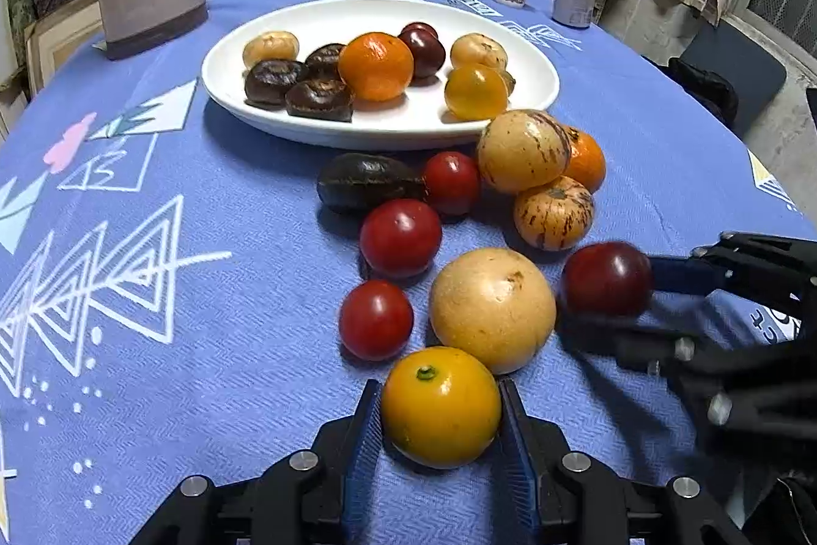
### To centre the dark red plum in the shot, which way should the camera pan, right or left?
Right.

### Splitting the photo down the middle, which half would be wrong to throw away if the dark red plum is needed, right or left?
Right.

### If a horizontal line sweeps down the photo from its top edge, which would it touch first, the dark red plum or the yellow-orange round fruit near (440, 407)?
The dark red plum.

